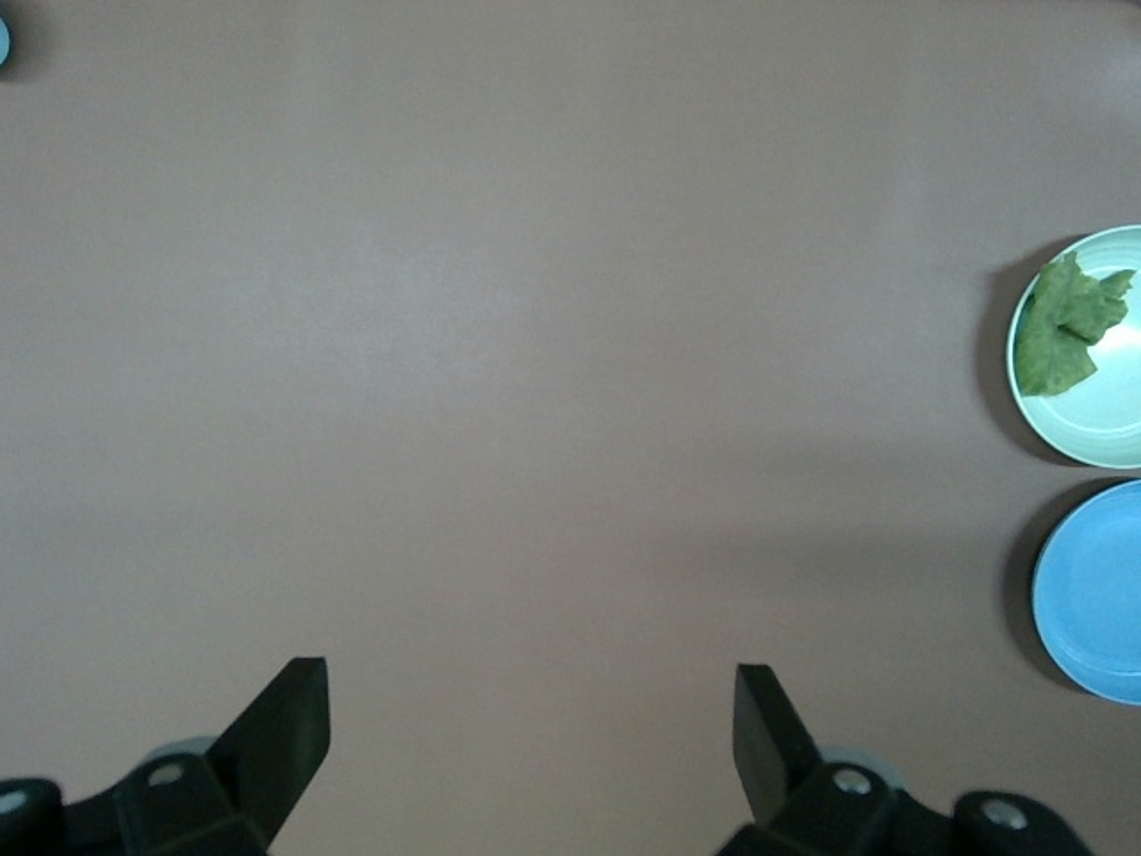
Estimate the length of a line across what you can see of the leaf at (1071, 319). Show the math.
Actual size: about 9.9 cm
Edges: (1049, 394), (1085, 275)
Apparent size = sqrt((1085 - 1049)^2 + (394 - 275)^2) = 124 px
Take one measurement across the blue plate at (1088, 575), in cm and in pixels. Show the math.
Actual size: about 16.2 cm
Edges: (1086, 502), (1086, 687)
Apparent size = 687 - 502 = 185 px
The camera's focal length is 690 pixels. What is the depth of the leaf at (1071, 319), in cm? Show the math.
Distance = focal length * actual size / apparent size = 690 * 9.9 / 124 = 55.1 cm
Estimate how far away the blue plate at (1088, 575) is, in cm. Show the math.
Distance = focal length * actual size / apparent size = 690 * 16.2 / 185 = 60.4 cm
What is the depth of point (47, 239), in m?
0.610
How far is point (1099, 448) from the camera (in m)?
0.577
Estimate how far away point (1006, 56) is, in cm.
56.5
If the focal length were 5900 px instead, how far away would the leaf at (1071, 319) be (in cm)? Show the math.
Distance = focal length * actual size / apparent size = 5900 * 9.9 / 124 = 471.0 cm
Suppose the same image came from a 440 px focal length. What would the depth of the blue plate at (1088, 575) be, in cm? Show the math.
Distance = focal length * actual size / apparent size = 440 * 16.2 / 185 = 38.5 cm
